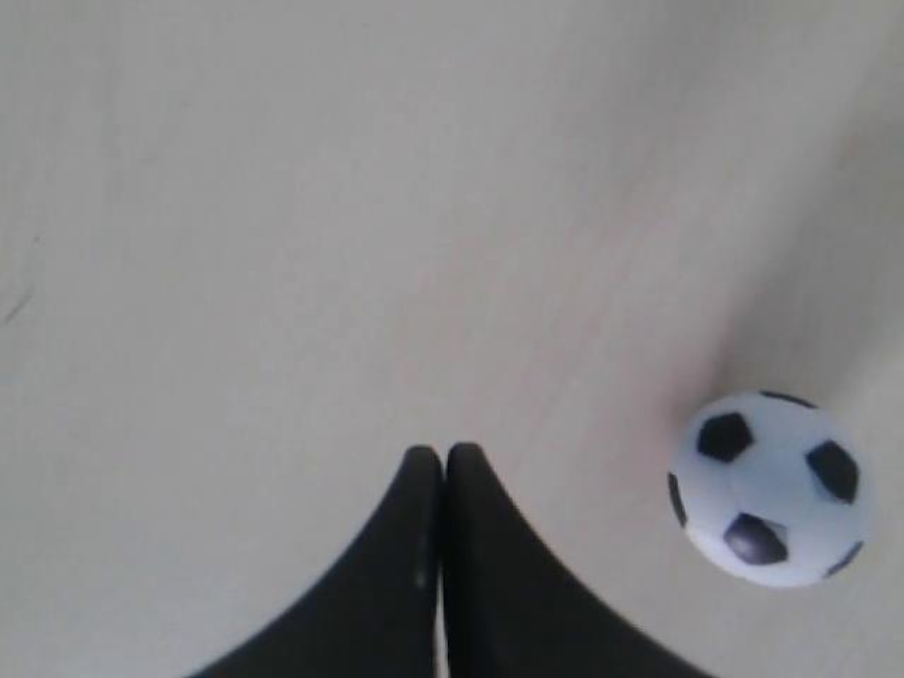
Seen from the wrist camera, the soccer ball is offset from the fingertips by 2.1 inches right.
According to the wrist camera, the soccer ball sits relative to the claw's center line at 0.1 inches up.
